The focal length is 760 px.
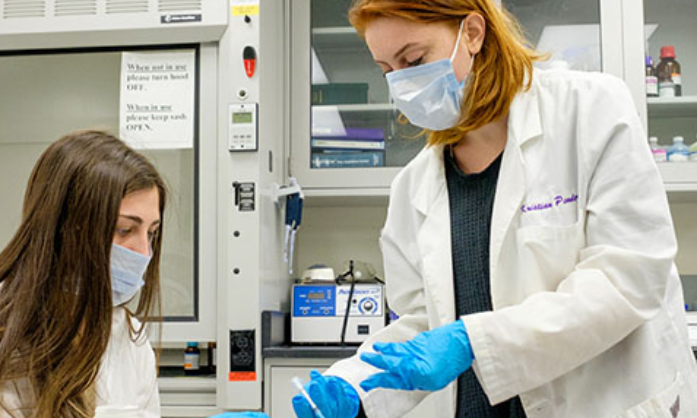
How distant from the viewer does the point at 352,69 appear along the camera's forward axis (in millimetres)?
2741

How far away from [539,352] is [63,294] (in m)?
0.63

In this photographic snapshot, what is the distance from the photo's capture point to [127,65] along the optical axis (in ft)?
7.52

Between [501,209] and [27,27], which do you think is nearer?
[501,209]

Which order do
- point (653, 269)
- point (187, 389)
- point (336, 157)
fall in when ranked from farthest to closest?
1. point (336, 157)
2. point (187, 389)
3. point (653, 269)

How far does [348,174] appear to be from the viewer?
8.32ft

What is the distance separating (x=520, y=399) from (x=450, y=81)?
0.50m

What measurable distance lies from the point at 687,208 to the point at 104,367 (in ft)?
7.40

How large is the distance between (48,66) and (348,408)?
1.86 metres

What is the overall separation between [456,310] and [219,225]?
1.09 m

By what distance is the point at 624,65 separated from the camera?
253 centimetres

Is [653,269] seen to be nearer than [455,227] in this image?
Yes

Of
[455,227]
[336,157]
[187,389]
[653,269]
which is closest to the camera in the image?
[653,269]

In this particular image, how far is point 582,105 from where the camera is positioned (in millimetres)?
1125

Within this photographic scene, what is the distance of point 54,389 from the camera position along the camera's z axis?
0.91 m

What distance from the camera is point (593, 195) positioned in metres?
1.07

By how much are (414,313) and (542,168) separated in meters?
0.36

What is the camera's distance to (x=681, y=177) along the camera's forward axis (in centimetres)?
248

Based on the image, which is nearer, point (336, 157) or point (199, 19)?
point (199, 19)

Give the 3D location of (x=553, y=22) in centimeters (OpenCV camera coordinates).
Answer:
(70, -64, 266)

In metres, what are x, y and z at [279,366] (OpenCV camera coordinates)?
(-0.20, 0.45, 2.13)

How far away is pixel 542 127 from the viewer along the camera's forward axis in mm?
1154

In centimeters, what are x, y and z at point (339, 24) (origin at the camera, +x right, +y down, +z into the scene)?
(-3, -65, 268)
